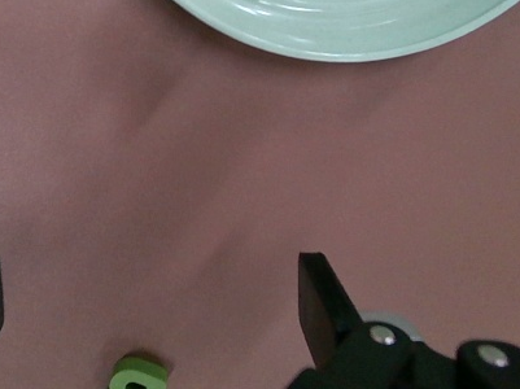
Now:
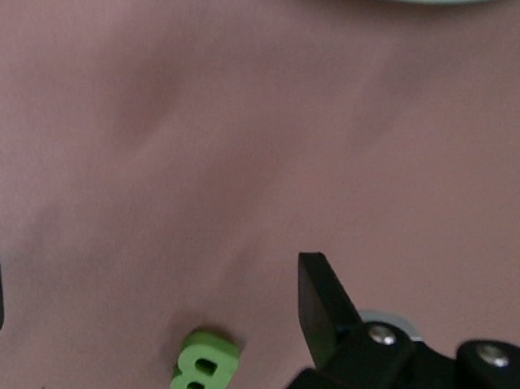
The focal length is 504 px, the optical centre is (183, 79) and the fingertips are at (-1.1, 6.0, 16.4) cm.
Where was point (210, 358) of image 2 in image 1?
[140, 382]
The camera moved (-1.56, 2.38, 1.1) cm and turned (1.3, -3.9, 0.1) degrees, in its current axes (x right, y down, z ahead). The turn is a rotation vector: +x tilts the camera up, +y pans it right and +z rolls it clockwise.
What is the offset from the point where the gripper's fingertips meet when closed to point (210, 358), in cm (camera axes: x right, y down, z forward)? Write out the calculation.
In image 1: (140, 382)
Lens distortion: small
With the camera's turn undone = (140, 382) rotated by (-1.3, 3.9, -0.1) degrees = (175, 397)
Disparity in y = 397 - 358 = 39 px
Pixels from centre = 397 - 79 = 318 px
Depth = (focal length · move down - pixels from centre · move ahead) / disparity = (504 · 2.38 - 318 · 1.1) / 39 = (1199.52 - 349.8) / 39 = 849.72 / 39 = 21.8 cm
Right of the camera = (x - centre x) · depth / focal length = (210 - 183) · 21.8 / 504 = 1.2 cm
Down from the camera = (y - centre y) · depth / focal length = (358 - 79) · 21.8 / 504 = 12.1 cm
From the fingertips = (right, down, depth) - fingertips = (1.2, 12.1, 21.8) - (-1.1, 6.0, 16.4) = (2.3, 6.1, 5.4) cm
Is that point where the fingertips would close? no
